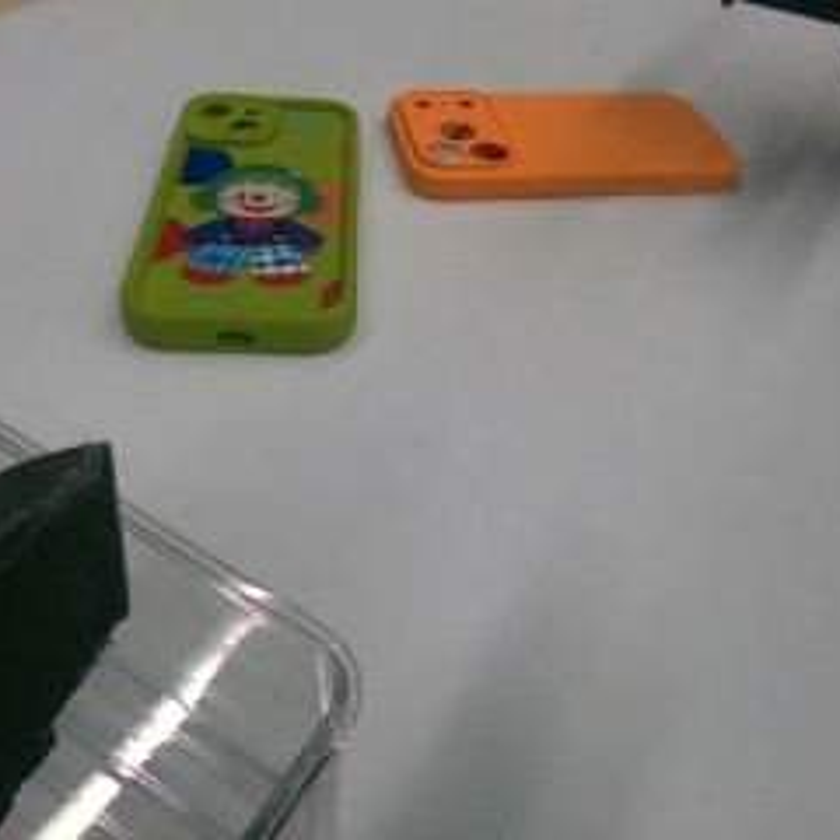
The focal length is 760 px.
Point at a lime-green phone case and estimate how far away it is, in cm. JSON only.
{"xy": [239, 285], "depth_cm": 25.0}
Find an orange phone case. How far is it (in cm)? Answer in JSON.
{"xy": [484, 145], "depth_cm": 32.6}
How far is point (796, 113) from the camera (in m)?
0.41
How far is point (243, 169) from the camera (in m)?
0.30
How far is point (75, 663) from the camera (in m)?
0.08
